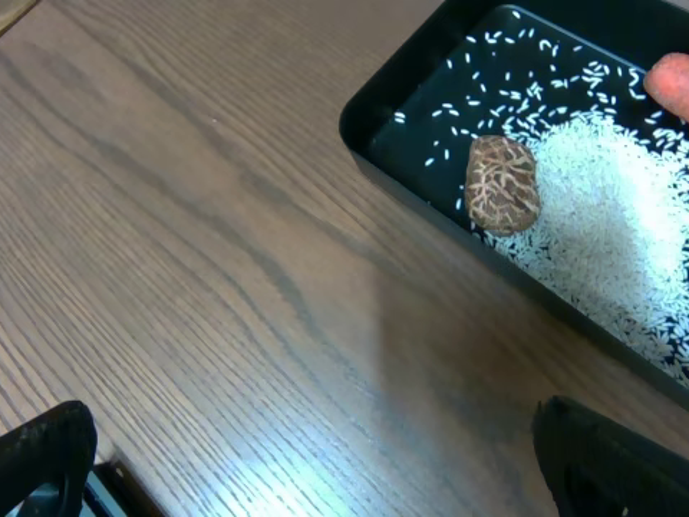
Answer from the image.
The left/right gap between the gripper fingers and the black tray near 600,26 measures 18 centimetres right.
In the camera picture, the jaws need to travel toward the black tray near 600,26 by going up.
